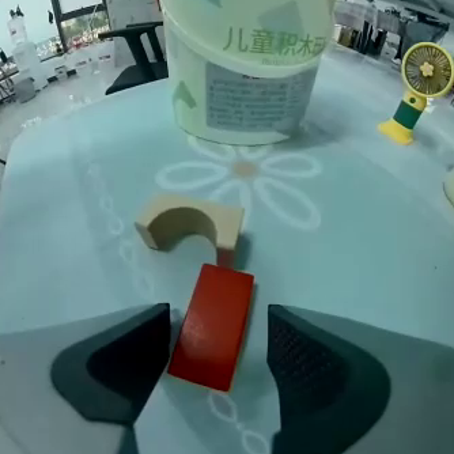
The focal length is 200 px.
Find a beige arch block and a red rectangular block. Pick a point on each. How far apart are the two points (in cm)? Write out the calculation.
Beige arch block: at (189, 227), depth: about 13.7 cm
Red rectangular block: at (211, 326), depth: about 9.4 cm
Offset across the image: about 4.9 cm
Depth offset = 13.7 - 9.4 = 4.3 cm
Distance = sqrt(offset across the image^2 + depth offset^2) = sqrt(4.9^2 + 4.3^2) = 6.5 cm
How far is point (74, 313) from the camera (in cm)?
10.4
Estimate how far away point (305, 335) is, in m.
0.07
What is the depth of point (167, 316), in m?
0.10
